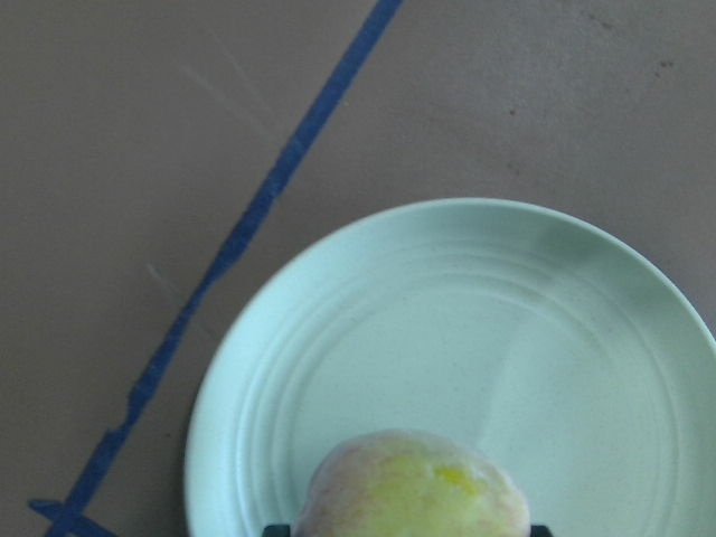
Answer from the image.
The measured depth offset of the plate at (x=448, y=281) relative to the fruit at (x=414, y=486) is 3.3 inches.
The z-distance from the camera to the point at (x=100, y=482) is 9.4 inches.
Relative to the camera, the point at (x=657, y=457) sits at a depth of 9.0 inches.
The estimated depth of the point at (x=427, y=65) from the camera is 9.5 inches.
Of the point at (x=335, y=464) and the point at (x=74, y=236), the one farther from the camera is the point at (x=74, y=236).
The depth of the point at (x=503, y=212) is 8.5 inches.
